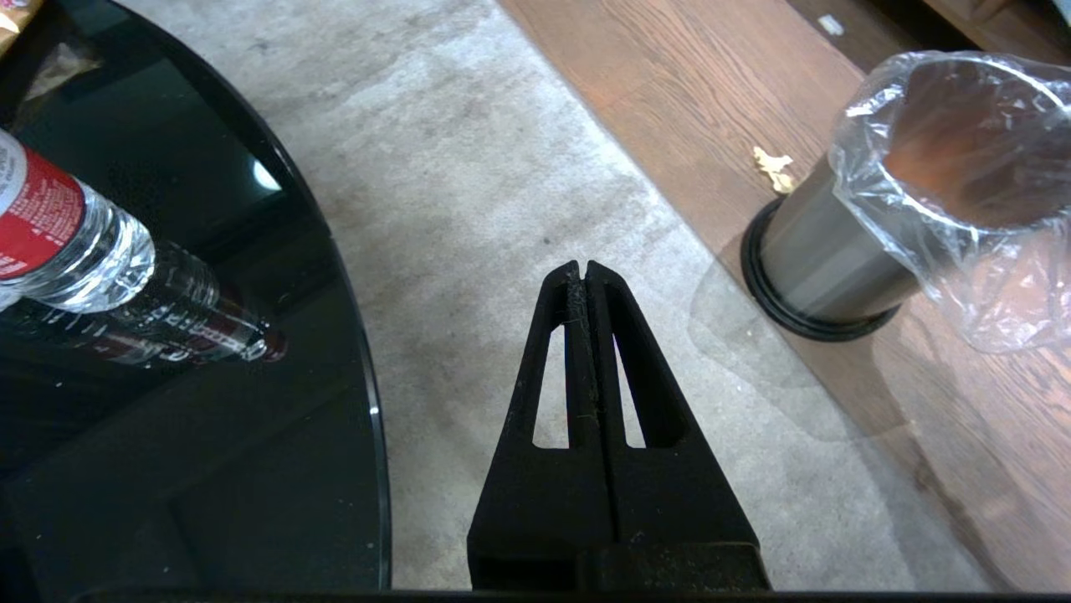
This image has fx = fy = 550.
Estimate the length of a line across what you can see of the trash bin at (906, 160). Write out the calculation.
Actual size ≈ 27.1 cm
Endpoints: (906, 54), (906, 298)
Size in the image = 298 − 54 = 244 px
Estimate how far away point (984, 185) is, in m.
0.58
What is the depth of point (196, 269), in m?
0.32
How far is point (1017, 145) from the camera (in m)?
0.55
